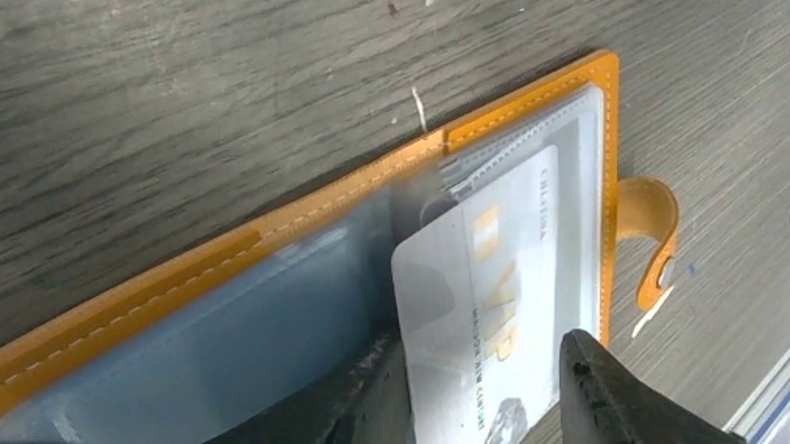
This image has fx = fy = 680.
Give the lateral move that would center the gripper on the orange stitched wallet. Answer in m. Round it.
Left by 0.05 metres.

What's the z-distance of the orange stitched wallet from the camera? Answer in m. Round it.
0.10 metres.

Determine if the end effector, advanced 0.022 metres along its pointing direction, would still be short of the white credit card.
No.

